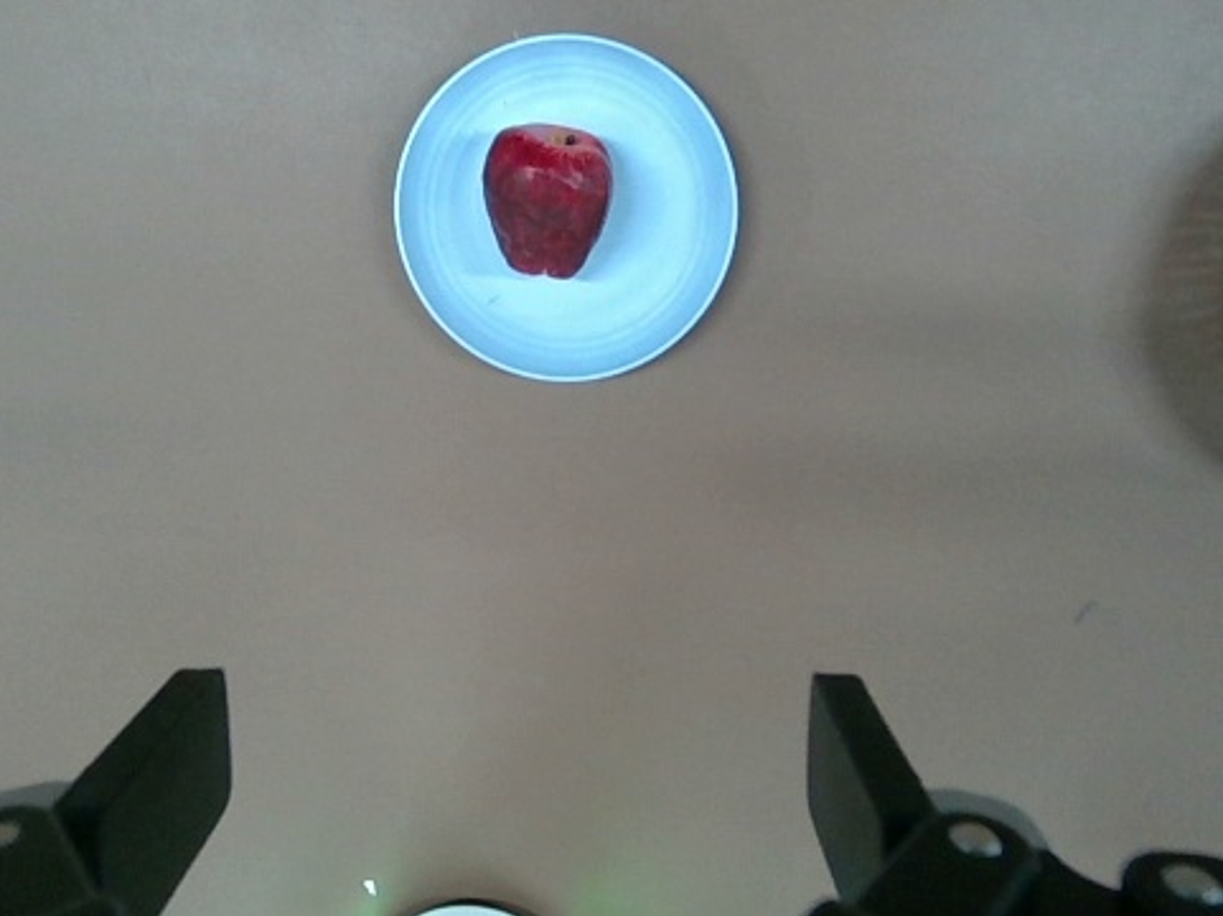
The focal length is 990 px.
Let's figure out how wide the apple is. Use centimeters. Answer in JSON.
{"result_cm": 6.5}
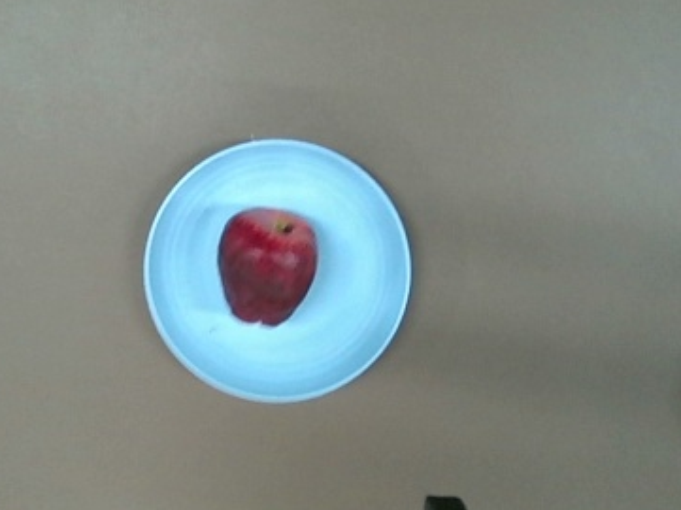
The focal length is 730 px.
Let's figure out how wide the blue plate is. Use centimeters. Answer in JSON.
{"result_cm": 20.2}
